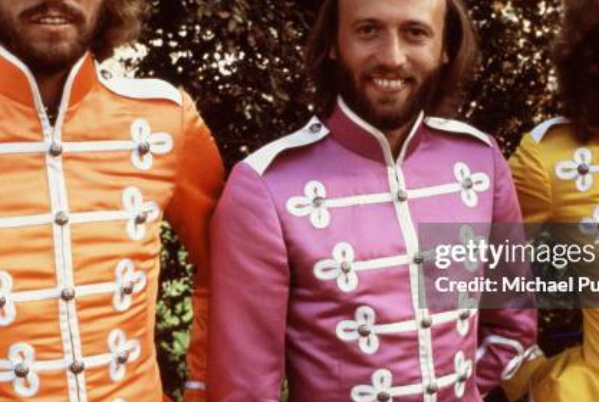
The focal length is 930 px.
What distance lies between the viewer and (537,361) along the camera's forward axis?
3176mm

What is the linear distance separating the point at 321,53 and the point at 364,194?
52 centimetres

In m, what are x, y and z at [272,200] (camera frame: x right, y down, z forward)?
(-0.08, 0.00, 2.59)

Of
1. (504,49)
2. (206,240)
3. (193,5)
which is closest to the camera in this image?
(206,240)

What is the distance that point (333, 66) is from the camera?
2.95m

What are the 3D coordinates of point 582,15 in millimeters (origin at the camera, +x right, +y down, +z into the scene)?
(990, -650, 3185)

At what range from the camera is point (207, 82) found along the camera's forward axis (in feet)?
14.4

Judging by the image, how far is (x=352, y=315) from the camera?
259cm

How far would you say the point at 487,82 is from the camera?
5.20 meters

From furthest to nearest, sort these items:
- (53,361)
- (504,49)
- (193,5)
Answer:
(504,49), (193,5), (53,361)

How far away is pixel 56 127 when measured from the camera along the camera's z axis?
98.1 inches

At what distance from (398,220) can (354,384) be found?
1.57 feet

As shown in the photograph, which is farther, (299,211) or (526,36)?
(526,36)

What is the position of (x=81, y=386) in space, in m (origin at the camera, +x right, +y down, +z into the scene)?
(-0.56, 0.48, 2.43)

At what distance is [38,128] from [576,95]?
5.92 feet

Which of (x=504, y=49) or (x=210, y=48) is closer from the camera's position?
(x=210, y=48)

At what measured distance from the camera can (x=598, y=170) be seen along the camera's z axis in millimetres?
3012

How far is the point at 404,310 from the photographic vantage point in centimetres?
262

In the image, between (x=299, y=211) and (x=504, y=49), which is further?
(x=504, y=49)

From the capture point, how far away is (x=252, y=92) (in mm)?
4353

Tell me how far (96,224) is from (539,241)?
1555 millimetres

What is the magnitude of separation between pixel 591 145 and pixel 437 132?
0.56 m

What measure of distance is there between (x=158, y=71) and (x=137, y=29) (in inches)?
56.2
